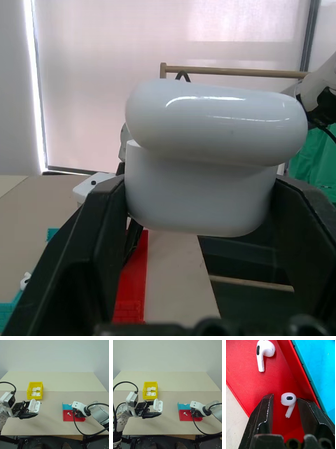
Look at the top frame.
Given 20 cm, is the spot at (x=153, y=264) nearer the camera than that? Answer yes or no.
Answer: no
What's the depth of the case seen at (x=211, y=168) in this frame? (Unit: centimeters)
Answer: The distance from the camera to the case seen at (x=211, y=168) is 8.5 cm.
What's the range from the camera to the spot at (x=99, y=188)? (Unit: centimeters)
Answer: The range from the camera to the spot at (x=99, y=188) is 8.7 cm.
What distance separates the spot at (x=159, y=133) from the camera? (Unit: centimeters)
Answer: The spot at (x=159, y=133) has a depth from the camera of 7.4 cm.
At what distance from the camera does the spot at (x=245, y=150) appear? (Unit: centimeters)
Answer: The z-distance from the camera to the spot at (x=245, y=150) is 7.4 cm.
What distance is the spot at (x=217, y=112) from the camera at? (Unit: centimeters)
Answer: Seen from the camera, the spot at (x=217, y=112) lies at a depth of 7.3 cm.
